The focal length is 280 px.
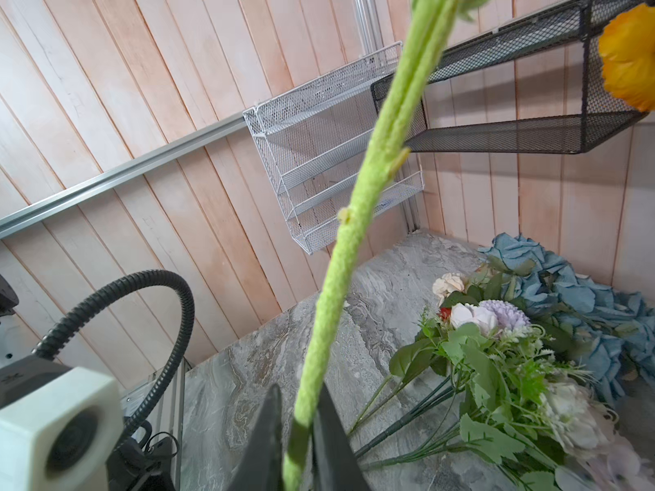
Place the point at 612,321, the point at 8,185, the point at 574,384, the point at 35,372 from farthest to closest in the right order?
the point at 8,185, the point at 612,321, the point at 574,384, the point at 35,372

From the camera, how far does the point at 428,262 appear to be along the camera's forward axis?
0.675m

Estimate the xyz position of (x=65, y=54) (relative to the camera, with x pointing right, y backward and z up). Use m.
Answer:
(-0.477, -0.437, 0.328)

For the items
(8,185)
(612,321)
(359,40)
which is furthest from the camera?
(359,40)

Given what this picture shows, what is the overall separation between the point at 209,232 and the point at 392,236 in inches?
20.38

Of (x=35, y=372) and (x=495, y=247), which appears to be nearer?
(x=35, y=372)

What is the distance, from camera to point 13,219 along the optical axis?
43.7 cm

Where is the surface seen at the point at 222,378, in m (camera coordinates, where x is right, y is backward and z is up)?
(-0.228, -0.567, -0.266)

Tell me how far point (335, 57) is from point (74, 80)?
542mm

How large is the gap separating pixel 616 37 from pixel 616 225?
350mm

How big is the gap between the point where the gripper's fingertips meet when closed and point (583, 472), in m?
0.295

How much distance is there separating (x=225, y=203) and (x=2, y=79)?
431 millimetres

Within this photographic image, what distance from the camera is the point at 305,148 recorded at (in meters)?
0.653

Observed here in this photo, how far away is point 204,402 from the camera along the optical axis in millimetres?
527

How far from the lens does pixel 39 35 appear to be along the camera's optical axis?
41.6 cm

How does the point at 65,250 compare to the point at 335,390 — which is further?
the point at 65,250

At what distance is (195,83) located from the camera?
0.538 metres

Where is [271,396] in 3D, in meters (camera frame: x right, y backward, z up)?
(-0.018, -0.084, -0.044)

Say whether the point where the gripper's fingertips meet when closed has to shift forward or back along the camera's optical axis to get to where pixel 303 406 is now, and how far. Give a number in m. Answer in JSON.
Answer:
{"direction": "back", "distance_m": 0.018}

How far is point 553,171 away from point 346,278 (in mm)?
574

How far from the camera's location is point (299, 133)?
63.8 cm

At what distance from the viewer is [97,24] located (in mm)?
446

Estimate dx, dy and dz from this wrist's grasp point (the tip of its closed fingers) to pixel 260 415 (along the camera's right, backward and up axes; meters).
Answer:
(-0.006, 0.019, 0.005)

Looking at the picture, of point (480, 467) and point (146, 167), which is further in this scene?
point (146, 167)

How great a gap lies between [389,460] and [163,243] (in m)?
0.567

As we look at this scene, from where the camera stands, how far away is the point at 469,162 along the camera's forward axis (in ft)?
2.050

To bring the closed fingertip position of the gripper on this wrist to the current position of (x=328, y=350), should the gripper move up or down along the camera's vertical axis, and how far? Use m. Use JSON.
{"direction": "up", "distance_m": 0.021}
